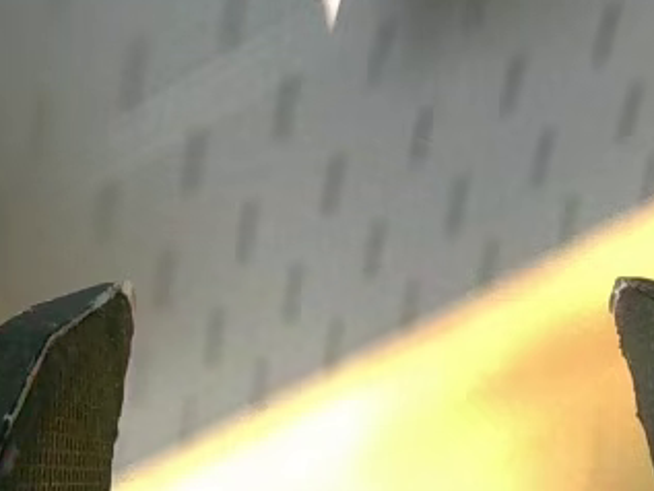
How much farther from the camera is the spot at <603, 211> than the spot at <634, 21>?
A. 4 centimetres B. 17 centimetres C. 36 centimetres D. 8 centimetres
A
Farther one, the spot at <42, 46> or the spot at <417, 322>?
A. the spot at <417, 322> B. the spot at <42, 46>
A
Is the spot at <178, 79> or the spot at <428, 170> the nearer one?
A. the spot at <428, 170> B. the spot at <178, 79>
B
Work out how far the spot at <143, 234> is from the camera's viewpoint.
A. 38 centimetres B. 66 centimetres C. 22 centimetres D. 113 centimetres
C
